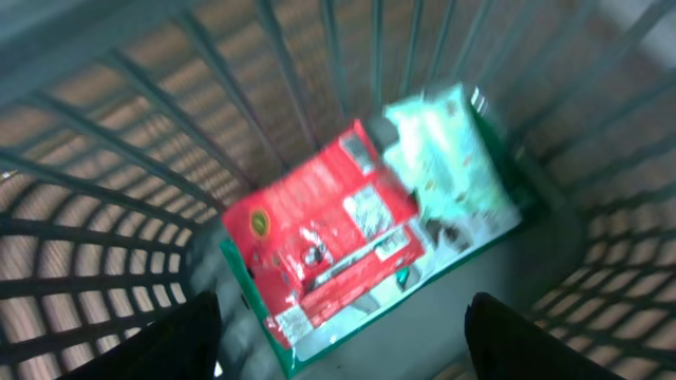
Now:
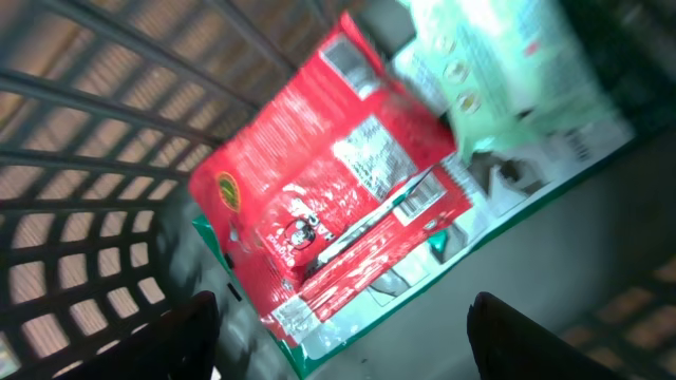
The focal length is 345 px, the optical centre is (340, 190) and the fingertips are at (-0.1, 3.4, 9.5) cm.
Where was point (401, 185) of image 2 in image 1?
[382, 233]
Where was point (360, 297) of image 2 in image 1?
[344, 311]
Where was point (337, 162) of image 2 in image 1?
[344, 211]
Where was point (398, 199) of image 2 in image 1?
[378, 242]
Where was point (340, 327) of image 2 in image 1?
[325, 335]
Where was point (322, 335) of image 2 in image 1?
[312, 340]
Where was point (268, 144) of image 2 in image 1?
[298, 193]
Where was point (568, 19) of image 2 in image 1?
[486, 148]
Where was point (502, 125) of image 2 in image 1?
[447, 203]
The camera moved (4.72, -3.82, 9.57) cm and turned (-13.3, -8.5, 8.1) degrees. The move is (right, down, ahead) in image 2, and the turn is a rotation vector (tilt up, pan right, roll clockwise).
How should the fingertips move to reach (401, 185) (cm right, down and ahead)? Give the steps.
Same point in image 1: (382, 233)
Lens distortion: small
With the camera's turn undone = (382, 233) rotated by (13.3, 8.5, -8.1) degrees = (435, 142)
Parallax in y = 142 − 185 = -43 px
Pixels from centre = 142 − 190 = -48 px
Depth = (focal length × move down − pixels from centre × move ahead) / parallax = (345 × (-3.82) − (-48) × 9.57) / (-43) = (-1317.9 − (-459.36)) / (-43) = -858.54 / (-43) = 20.0 cm
Right of the camera = (x − centre x) × depth / focal length = (401 − 340) × 20.0 / 345 = 3.5 cm
Down from the camera = (y − centre y) × depth / focal length = (185 − 190) × 20.0 / 345 = -0.3 cm
From the fingertips = (right, down, depth) − fingertips = (3.5, -0.3, 20.0) − (-0.1, 3.4, 9.5) = (3.6, -3.7, 10.5) cm
Between the fingers? no
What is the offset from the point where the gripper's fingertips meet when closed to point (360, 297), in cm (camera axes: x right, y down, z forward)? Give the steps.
Same point in image 1: (344, 311)
Lens distortion: small
With the camera's turn undone = (344, 311) rotated by (13.3, 8.5, -8.1) degrees = (405, 222)
Parallax in y = 222 − 297 = -75 px
Pixels from centre = 222 − 190 = 32 px
Depth = (focal length × move down − pixels from centre × move ahead) / parallax = (345 × (-3.82) − 32 × 9.57) / (-75) = (-1317.9 − 306.24) / (-75) = -1624.14 / (-75) = 21.7 cm
Right of the camera = (x − centre x) × depth / focal length = (360 − 340) × 21.7 / 345 = 1.3 cm
Down from the camera = (y − centre y) × depth / focal length = (297 − 190) × 21.7 / 345 = 6.7 cm
From the fingertips = (right, down, depth) − fingertips = (1.3, 6.7, 21.7) − (-0.1, 3.4, 9.5) = (1.4, 3.3, 12.2) cm
Between the fingers? no
